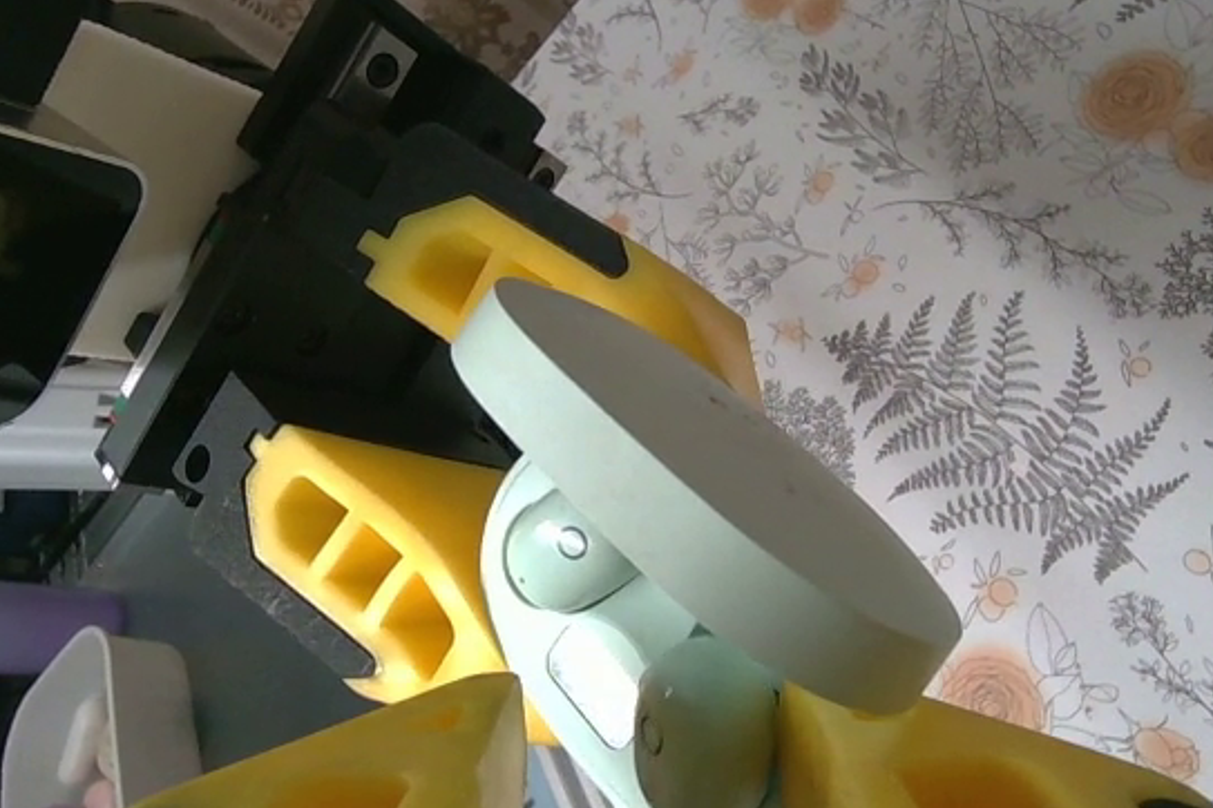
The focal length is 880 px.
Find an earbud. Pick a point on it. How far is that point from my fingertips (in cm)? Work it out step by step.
Where the fingertips would meet: at (656, 710), depth ≈ 9.3 cm
Earbud: at (707, 719), depth ≈ 9.3 cm
Ahead = object depth − fingertip depth = 9.3 − 9.3 = 0.0 cm
Right of the fingertips ≈ 0.5 cm
Down from the fingertips ≈ 0.1 cm
Straight-line distance = √(ahead² + right² + down²) = √(0.0² + 0.5² + 0.1²) = 0.5 cm
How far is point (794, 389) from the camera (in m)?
0.42
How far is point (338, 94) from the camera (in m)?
0.15
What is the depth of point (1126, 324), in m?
0.33
